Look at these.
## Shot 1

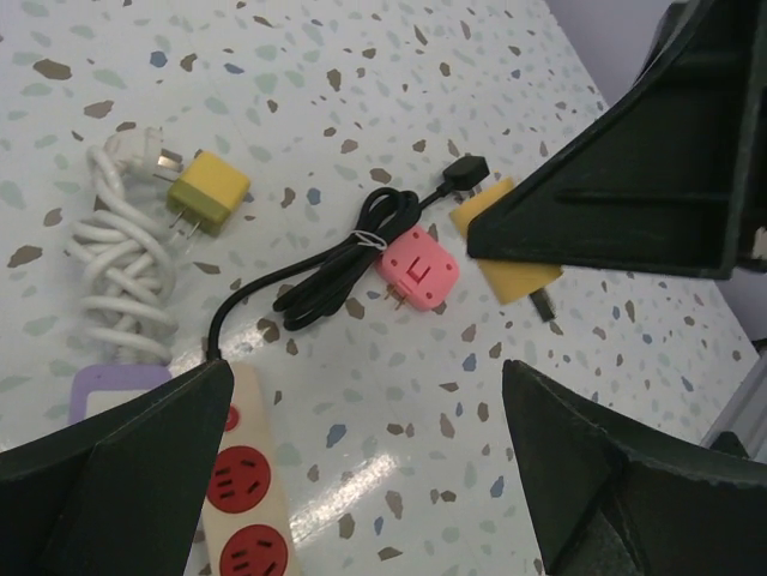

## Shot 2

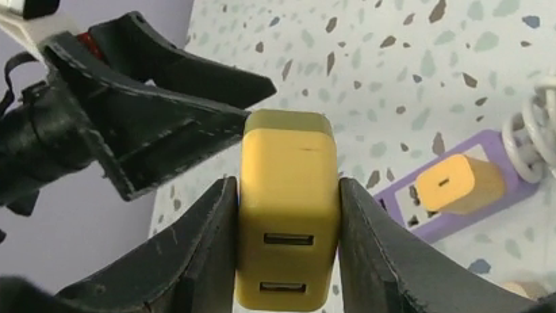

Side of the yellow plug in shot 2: right.
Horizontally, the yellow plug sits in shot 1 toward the left.
